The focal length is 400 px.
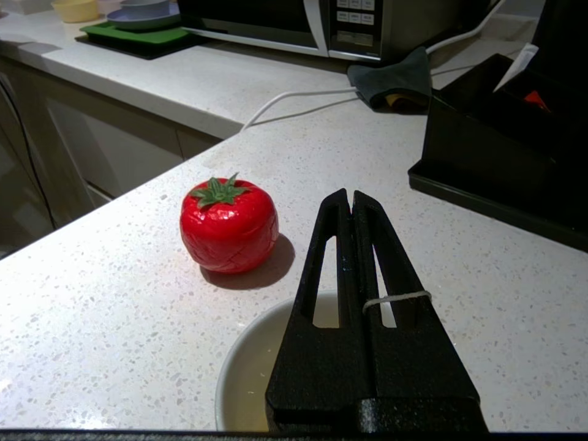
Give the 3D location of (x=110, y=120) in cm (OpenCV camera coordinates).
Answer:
(-39.0, -21.3, 87.7)

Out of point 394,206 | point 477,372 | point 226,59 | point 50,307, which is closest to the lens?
point 477,372

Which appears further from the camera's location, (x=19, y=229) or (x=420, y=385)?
(x=19, y=229)

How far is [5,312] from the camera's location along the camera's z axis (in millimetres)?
319

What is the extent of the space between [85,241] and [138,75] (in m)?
0.465

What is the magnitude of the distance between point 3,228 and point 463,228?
5.026 ft

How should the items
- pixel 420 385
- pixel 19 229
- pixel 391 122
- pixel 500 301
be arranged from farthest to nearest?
pixel 19 229 → pixel 391 122 → pixel 500 301 → pixel 420 385

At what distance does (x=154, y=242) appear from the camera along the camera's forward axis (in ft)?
1.222

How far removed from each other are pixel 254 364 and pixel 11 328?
0.236 m

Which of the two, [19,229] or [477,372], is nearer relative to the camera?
[477,372]

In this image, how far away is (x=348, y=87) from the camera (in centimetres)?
62.5

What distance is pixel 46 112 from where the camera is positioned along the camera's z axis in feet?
3.613

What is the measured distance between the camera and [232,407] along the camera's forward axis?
0.153m

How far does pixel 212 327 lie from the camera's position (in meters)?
0.293

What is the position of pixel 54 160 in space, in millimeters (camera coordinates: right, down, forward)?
(-751, -188, 1294)

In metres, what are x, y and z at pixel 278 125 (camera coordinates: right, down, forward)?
(-0.019, -0.127, 0.539)

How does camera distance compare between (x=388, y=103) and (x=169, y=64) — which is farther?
(x=169, y=64)

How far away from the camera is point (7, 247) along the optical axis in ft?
4.444

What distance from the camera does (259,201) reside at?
1.010ft

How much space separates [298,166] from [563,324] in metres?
0.298

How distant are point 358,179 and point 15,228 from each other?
1426 millimetres

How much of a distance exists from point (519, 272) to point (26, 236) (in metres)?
1.603

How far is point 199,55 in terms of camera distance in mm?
804
